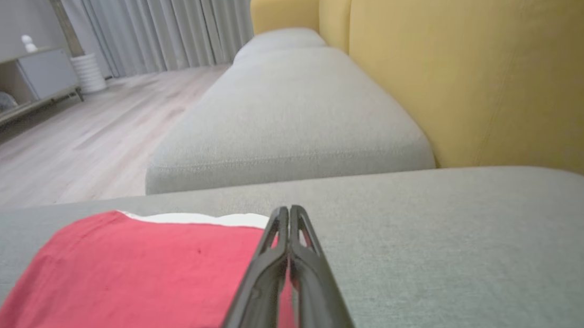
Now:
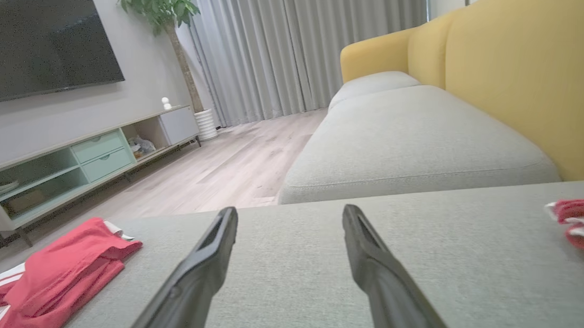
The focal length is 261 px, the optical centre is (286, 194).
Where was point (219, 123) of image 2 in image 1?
[109, 71]
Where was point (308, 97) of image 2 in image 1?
[217, 48]
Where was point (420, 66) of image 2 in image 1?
[328, 26]
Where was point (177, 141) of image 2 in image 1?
[47, 94]
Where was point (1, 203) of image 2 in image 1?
out of view
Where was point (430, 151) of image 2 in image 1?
[314, 127]
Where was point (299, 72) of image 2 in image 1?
[206, 17]
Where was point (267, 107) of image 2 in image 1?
[170, 56]
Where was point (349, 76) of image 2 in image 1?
[260, 28]
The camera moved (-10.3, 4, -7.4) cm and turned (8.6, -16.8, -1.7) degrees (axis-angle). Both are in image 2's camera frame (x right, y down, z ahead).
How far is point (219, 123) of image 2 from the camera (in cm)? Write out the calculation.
Same point in image 1: (109, 71)
Lens distortion: small
With the camera's turn undone = (109, 71) rotated by (-8.6, 16.8, 1.7) degrees = (213, 125)
Parallax in x = 213 - 219 = -6 px, too small to triangulate
Estimated depth ≈ 404.4 cm
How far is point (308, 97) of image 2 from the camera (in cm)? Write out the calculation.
Same point in image 1: (217, 48)
Lens distortion: small
With the camera's turn undone = (217, 48) rotated by (-8.6, 16.8, 1.7) degrees = (300, 99)
Parallax in x = 300 - 308 = -8 px, too small to triangulate
Estimated depth ≈ 352.6 cm
